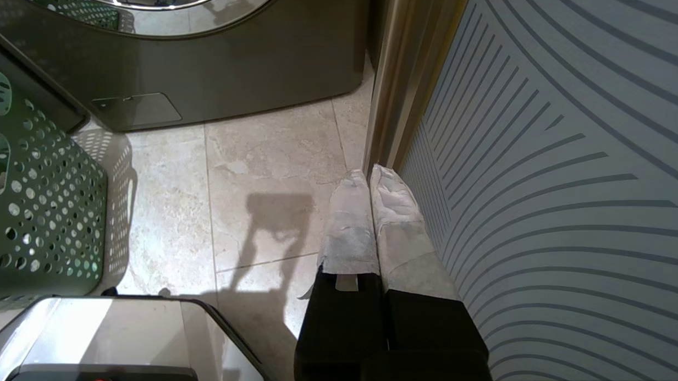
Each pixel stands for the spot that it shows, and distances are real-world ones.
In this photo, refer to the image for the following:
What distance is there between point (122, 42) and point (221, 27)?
18.9 cm

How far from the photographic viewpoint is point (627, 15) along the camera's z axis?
0.140 m

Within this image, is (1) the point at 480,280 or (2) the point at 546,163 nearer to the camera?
(2) the point at 546,163

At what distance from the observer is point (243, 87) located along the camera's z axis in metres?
0.835

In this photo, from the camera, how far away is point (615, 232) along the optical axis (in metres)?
0.160

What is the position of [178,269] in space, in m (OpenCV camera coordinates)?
(-0.371, 0.183, 0.811)

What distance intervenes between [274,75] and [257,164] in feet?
0.739

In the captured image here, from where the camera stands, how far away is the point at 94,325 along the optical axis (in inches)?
20.53

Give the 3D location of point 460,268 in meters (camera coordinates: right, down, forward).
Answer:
(0.124, 0.079, 0.357)

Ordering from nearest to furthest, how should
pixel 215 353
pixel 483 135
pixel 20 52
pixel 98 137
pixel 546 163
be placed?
pixel 546 163 → pixel 483 135 → pixel 215 353 → pixel 20 52 → pixel 98 137

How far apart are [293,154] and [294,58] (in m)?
0.240

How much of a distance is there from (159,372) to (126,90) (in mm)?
606

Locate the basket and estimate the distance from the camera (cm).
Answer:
(35, 215), 61.7 cm

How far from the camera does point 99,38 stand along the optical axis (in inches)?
25.53

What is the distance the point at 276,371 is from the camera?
28.34 inches

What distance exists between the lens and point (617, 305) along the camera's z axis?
164 millimetres

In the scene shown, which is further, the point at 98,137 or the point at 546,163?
the point at 98,137

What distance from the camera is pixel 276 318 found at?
767 mm
